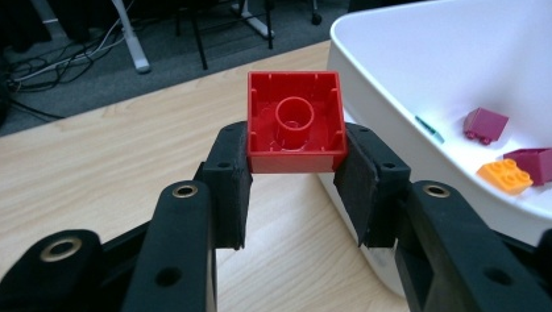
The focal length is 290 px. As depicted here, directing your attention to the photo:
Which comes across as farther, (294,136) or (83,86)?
(83,86)

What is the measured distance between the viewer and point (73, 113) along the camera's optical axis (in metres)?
1.370

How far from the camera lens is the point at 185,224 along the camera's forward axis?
6.2 centimetres

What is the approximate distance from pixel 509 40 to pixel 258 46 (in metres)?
1.664

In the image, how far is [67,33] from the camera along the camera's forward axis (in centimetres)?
173.4

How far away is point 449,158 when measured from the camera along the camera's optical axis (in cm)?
12.0

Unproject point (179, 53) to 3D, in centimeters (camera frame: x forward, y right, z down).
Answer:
(174.2, -58.6, -62.7)

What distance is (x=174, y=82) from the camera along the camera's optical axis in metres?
1.549

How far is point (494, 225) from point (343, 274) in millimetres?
141

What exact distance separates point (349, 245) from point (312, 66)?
0.284 m

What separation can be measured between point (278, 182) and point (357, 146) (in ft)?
0.659

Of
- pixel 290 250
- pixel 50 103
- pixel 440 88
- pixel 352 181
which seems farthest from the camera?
pixel 50 103

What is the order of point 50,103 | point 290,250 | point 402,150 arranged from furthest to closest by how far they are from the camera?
point 50,103 > point 290,250 > point 402,150

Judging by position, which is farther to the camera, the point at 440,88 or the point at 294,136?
the point at 440,88

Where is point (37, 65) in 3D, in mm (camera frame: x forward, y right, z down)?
(1616, -1353, -516)

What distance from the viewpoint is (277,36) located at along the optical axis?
1.883 metres

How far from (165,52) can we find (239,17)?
610mm

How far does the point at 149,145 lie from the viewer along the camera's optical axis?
1.047 ft

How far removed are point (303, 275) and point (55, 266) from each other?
0.669 ft

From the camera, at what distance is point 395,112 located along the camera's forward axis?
0.461ft

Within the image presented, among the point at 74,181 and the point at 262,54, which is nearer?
the point at 74,181

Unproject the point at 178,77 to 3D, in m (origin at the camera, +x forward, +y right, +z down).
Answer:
(1.580, -0.538, -0.437)

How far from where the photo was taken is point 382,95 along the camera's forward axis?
0.480ft
